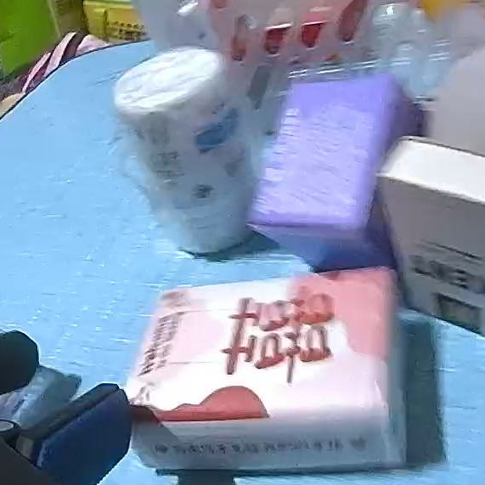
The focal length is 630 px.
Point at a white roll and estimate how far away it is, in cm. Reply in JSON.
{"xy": [187, 149], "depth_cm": 19.4}
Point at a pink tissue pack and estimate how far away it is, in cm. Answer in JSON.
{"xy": [272, 366], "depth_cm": 14.2}
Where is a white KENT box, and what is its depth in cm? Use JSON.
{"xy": [460, 234], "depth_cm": 14.8}
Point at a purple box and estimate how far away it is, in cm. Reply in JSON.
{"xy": [331, 166], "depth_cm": 17.6}
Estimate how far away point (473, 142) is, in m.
0.156
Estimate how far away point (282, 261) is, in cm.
22.2
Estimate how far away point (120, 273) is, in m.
0.236
